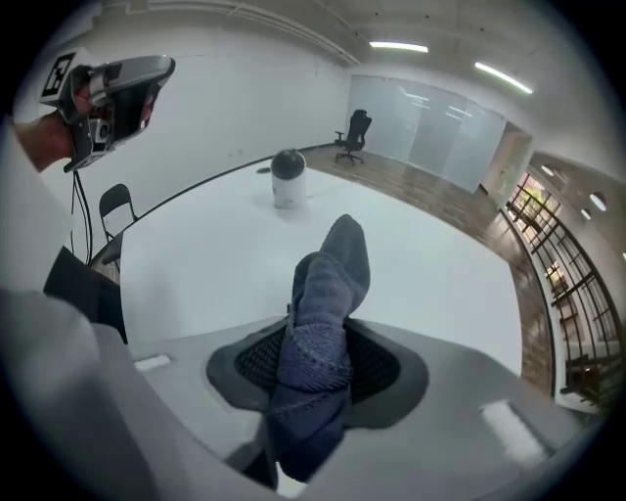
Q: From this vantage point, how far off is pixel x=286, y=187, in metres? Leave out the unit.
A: 0.251
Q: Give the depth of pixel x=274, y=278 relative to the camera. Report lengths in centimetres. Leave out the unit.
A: 17.8
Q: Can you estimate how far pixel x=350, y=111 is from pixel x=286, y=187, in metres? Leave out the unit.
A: 5.039
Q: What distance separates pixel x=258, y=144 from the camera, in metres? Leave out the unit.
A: 2.396
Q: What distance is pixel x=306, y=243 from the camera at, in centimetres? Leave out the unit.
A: 21.9
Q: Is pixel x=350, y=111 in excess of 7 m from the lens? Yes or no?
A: no
